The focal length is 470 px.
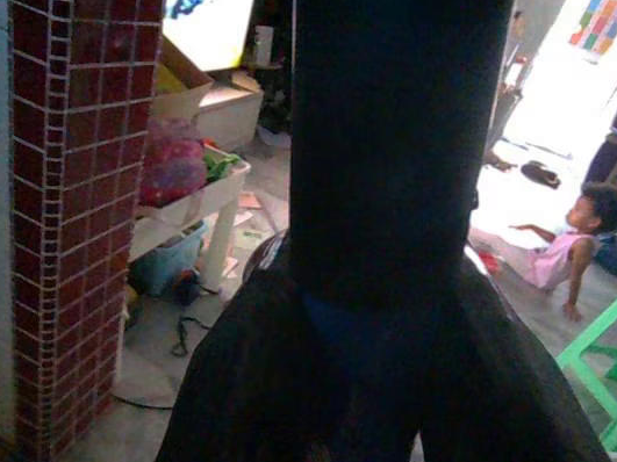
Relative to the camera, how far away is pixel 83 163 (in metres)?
0.601

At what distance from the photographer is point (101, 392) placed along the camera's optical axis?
3.011 ft

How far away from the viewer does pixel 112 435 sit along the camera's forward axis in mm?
951

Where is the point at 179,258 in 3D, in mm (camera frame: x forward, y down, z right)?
(1302, 75, -355)

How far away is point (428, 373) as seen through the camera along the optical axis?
0.072 metres

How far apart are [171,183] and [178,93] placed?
0.780 feet

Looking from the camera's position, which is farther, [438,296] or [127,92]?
[127,92]

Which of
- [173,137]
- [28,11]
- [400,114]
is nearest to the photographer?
[400,114]

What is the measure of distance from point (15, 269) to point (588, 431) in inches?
29.41

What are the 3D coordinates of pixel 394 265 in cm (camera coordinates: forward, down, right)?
(6.5, 0.5, 1.2)

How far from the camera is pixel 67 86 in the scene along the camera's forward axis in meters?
0.528

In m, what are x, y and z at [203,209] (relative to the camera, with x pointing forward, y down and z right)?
(1.100, -0.050, -0.244)

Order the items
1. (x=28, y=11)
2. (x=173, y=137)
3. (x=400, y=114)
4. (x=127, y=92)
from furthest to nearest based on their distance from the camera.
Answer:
1. (x=173, y=137)
2. (x=127, y=92)
3. (x=28, y=11)
4. (x=400, y=114)

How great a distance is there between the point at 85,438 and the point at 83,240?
0.483 m

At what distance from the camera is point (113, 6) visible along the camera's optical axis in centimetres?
53.7

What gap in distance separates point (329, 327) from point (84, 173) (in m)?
0.621

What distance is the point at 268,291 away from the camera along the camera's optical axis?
0.070 metres

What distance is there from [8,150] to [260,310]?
640mm

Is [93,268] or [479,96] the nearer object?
[479,96]

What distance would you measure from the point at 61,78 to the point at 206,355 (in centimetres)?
55.8

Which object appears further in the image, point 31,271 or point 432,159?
point 31,271

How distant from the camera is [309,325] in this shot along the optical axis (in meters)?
0.070

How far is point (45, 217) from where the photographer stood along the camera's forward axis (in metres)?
0.597
